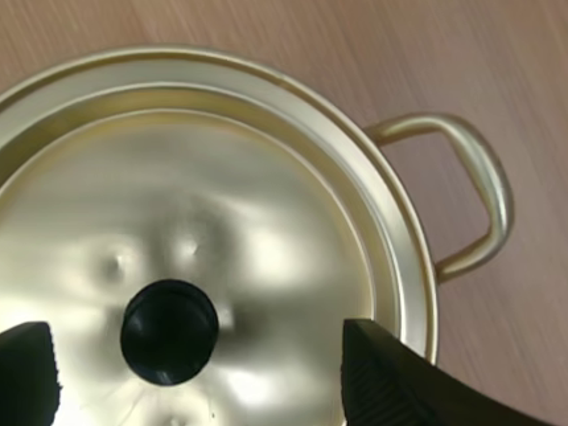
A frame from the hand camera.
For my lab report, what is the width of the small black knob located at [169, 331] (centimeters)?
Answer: 2.5
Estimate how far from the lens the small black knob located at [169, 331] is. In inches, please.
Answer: 5.2
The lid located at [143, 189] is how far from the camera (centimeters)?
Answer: 16.8
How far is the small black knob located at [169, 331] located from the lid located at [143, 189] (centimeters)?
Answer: 5.3
